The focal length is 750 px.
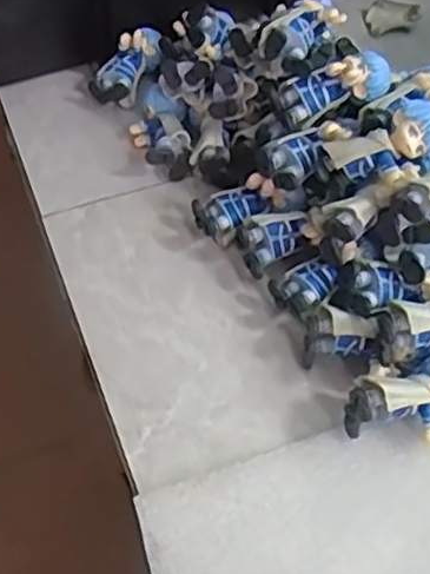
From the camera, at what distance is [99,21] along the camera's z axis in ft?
1.542

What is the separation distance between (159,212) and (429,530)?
0.217m

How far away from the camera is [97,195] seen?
1.438 ft

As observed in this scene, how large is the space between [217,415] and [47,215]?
0.154 meters

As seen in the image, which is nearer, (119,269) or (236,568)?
(236,568)

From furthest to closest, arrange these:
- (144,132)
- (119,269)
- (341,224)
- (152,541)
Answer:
(144,132)
(119,269)
(341,224)
(152,541)

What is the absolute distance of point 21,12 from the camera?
43.0 cm

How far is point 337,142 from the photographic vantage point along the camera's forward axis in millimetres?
379

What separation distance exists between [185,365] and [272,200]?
10.3 cm

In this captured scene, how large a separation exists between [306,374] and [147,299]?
0.301 ft

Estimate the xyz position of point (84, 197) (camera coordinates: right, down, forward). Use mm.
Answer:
(-77, -53, 436)

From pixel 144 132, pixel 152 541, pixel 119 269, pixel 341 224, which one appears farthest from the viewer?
pixel 144 132

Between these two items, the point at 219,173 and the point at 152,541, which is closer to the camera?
the point at 152,541

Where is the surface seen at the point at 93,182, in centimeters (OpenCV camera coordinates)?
(-7.3, -6.3, 44.4)

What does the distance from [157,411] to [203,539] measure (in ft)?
0.211

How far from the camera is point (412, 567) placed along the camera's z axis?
32.7 cm

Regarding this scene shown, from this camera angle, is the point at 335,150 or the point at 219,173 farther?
the point at 219,173

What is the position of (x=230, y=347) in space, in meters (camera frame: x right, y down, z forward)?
(0.007, 0.030, 0.383)

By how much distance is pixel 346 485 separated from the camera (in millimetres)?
344

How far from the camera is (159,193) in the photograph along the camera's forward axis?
1.447ft

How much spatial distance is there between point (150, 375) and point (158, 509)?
0.227 ft

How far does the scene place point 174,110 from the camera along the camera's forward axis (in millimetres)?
451

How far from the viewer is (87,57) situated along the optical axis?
19.48 inches
